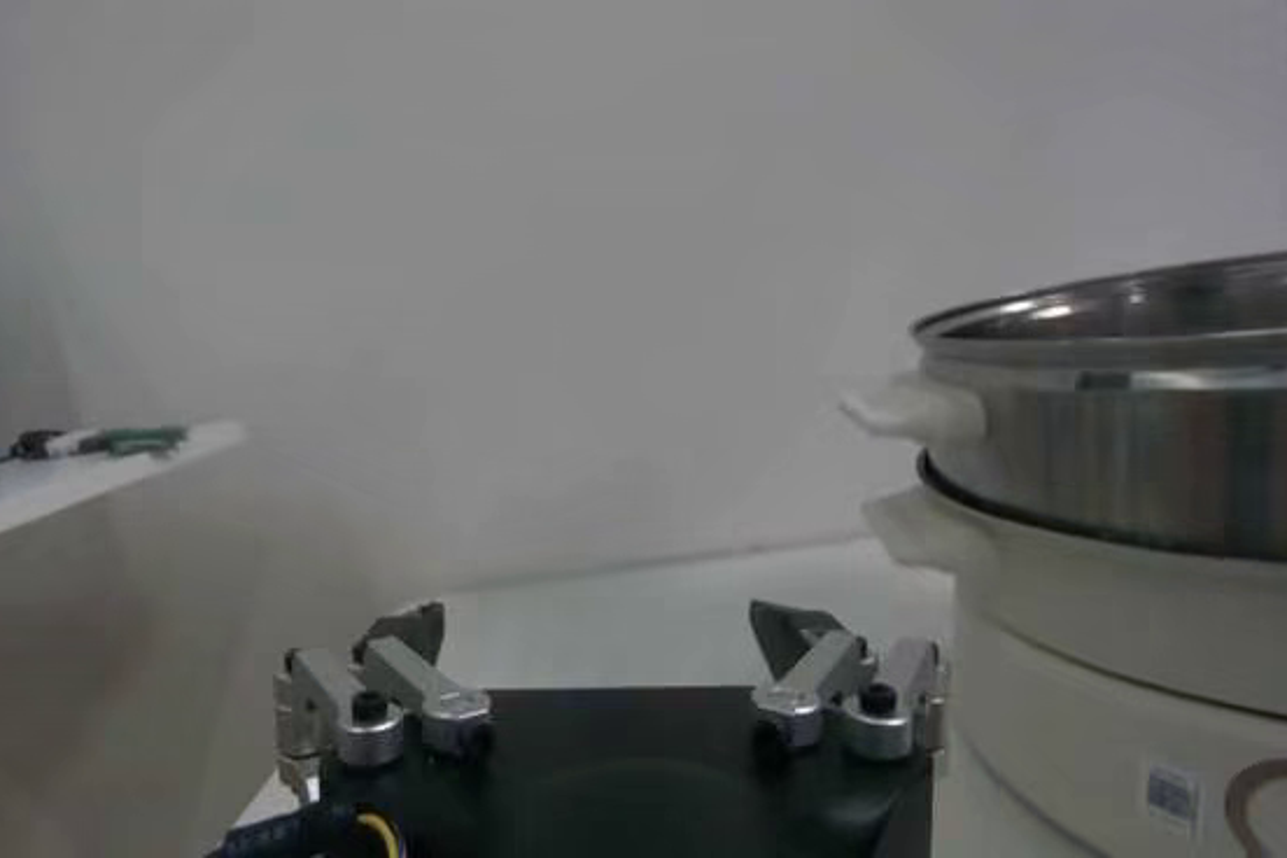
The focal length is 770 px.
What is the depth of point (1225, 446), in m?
0.237
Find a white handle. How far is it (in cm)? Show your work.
Position in the image: (917, 409)
Endpoints: (846, 394), (983, 422)
Apparent size = √((983 - 846)² + (422 - 394)²) = 140 px
Physical size ≈ 6.5 cm
Depth = focal length · physical size / apparent size = 770 · 6.5 / 140 = 35.8 cm
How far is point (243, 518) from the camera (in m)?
0.777
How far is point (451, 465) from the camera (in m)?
0.746
